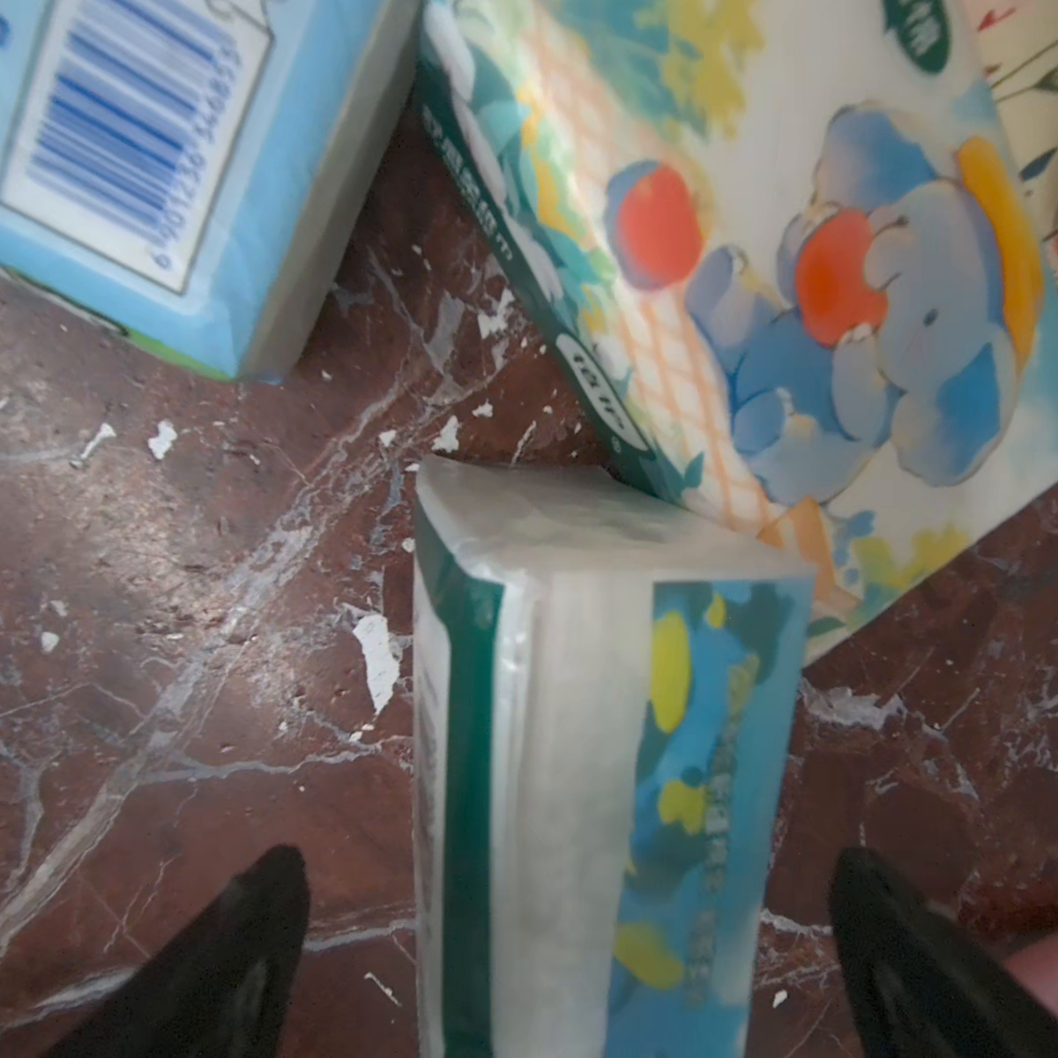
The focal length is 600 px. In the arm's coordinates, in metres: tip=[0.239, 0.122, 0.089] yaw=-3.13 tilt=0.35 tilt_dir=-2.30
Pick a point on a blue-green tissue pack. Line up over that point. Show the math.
Blue-green tissue pack: pixel (145, 148)
Where the gripper would land: (567, 871)
Gap right in the image ≈ -0.057 m
Gap up in the image ≈ 0.101 m
Image right, in the arm's axes = (cos(yaw), sin(yaw)) = (cos(-3.13), sin(-3.13)) = (-1.000, -0.012)
Image up, in the arm's axes = (-sin(yaw), cos(yaw)) = (0.012, -1.000)
Move = gap right · image right + gap up · image up = -0.057 · (-1.000, -0.012) + 0.101 · (0.012, -1.000) = (0.058, -0.100) m
New position = tip + move = (0.239, 0.122) + (0.058, -0.100) = (0.297, 0.022) m
Length of the move = √(0.058² + (-0.100)²) = 0.116 m
Lined up already (within 0.02 m)? 0.116 ≥ 0.02, so no
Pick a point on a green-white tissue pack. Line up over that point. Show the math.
Green-white tissue pack: pixel (610, 626)
Where the gripper would land: (567, 871)
Gap right in the image ≈ 0.002 m
Gap up in the image ≈ 0.042 m
Image right, in the arm's axes = (cos(yaw), sin(yaw)) = (cos(-3.13), sin(-3.13)) = (-1.000, -0.012)
Image up, in the arm's axes = (-sin(yaw), cos(yaw)) = (0.012, -1.000)
Move = gap right · image right + gap up · image up = 0.002 · (-1.000, -0.012) + 0.042 · (0.012, -1.000) = (-0.001, -0.042) m
New position = tip + move = (0.239, 0.122) + (-0.001, -0.042) = (0.238, 0.080) m
Length of the move = √((-0.001)² + (-0.042)²) = 0.042 m
Lined up already (within 0.02 m)? 0.042 ≥ 0.02, so no
